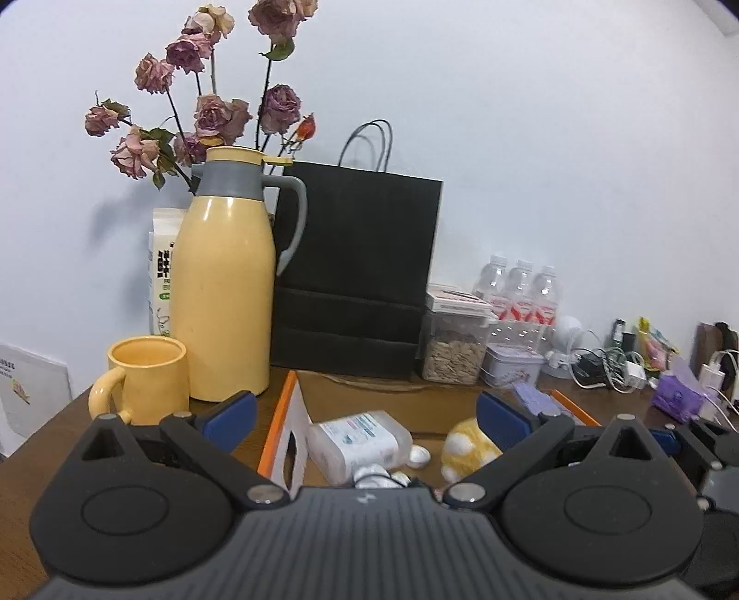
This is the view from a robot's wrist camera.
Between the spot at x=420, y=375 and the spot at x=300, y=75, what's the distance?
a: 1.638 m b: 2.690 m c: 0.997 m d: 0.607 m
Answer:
d
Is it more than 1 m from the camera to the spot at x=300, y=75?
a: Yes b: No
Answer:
b
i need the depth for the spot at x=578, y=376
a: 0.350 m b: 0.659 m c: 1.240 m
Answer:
b
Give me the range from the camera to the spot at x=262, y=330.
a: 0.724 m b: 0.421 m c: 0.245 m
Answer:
b
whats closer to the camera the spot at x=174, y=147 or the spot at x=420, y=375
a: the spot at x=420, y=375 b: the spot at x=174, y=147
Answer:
b
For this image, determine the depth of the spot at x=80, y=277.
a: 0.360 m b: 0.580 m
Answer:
b
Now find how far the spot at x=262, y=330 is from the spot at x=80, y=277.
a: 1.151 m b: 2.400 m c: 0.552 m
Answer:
c
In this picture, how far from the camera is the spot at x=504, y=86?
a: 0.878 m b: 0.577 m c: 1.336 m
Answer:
b
